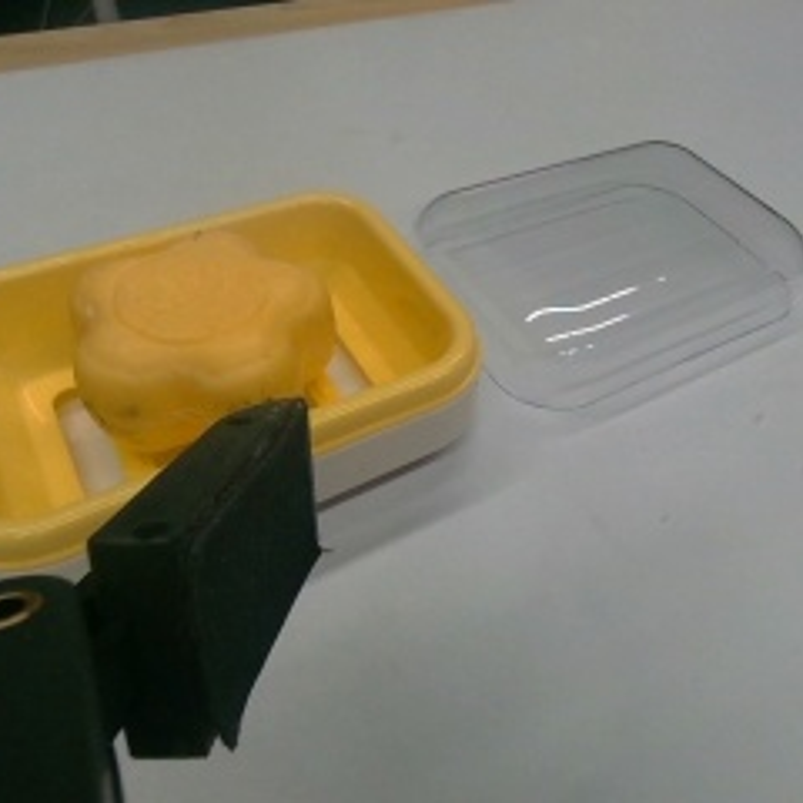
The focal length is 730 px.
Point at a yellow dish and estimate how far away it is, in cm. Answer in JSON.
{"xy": [41, 526], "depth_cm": 14.4}
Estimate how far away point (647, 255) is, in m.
0.286
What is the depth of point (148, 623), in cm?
6.5
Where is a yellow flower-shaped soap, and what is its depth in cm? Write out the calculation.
Location: (202, 319)
Edge pixels: (74, 377), (326, 296)
Size in pixels = √((326 − 74)² + (377 − 296)²) = 265 px
Real size ≈ 6.1 cm
Depth = focal length × real size ÷ size in pixels = 730 × 6.1 ÷ 265 = 16.8 cm
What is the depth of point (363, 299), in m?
0.230
